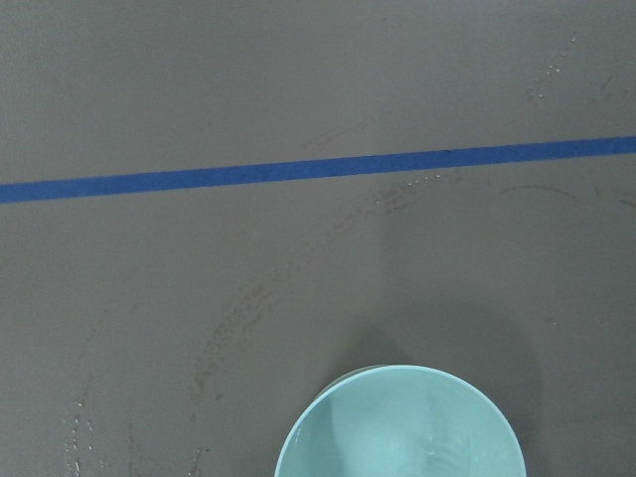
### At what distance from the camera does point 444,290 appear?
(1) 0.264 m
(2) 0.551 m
1

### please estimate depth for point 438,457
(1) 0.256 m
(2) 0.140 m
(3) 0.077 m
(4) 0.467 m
1

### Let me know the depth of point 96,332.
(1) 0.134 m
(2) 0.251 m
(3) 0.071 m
2

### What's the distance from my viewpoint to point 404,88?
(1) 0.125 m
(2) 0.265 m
2

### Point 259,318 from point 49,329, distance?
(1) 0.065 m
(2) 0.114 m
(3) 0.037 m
2

